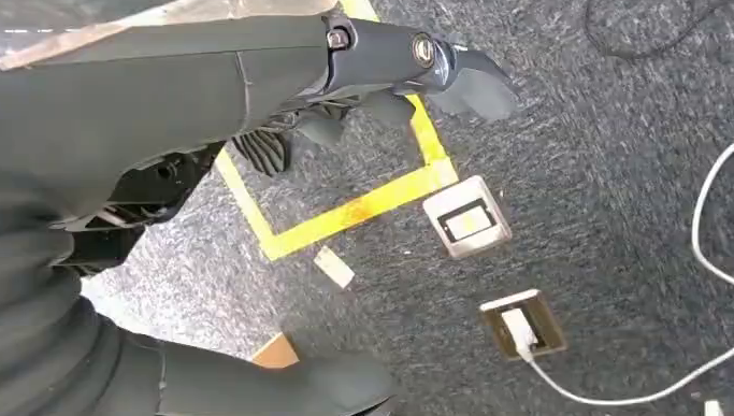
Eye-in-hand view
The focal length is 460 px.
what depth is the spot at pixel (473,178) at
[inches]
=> 28.0 in
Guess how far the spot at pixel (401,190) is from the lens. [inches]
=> 30.9 in
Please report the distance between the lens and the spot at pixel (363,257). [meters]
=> 0.877 m
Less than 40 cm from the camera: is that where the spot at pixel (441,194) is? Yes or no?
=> no
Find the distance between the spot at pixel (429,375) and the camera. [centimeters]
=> 89.9 cm
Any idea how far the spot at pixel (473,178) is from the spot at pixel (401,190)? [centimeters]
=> 13.1 cm
